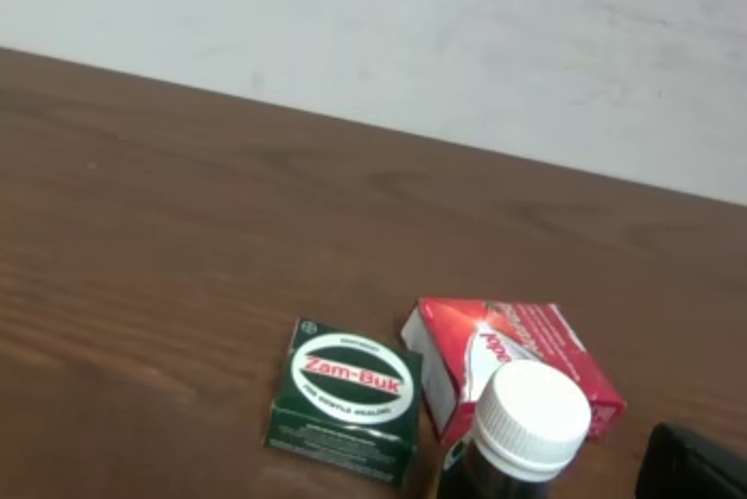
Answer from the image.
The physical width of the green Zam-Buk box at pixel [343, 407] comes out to 60 mm.
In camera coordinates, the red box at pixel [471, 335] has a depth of 334 mm.
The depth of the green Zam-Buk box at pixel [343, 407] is 293 mm.
